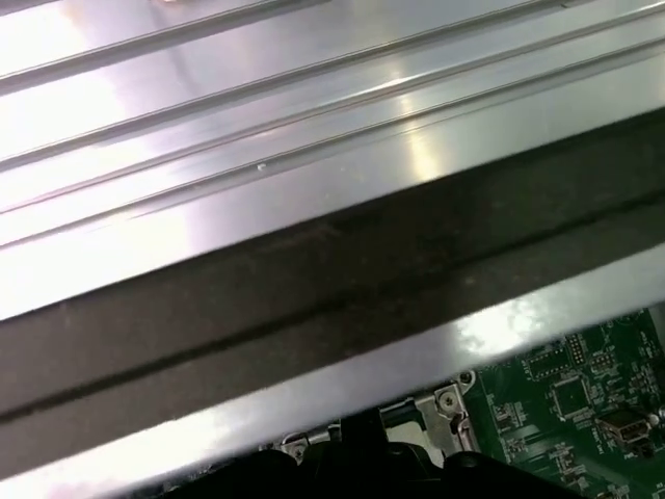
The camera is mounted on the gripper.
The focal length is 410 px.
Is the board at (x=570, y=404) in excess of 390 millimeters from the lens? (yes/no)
no
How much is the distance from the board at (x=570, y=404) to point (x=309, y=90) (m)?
approximately 0.195 meters
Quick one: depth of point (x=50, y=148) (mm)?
approximately 187 millimeters
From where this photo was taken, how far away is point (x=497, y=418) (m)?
approximately 0.188 meters
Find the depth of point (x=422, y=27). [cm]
approximately 20.7 centimeters
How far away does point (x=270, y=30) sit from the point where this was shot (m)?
approximately 0.205 meters
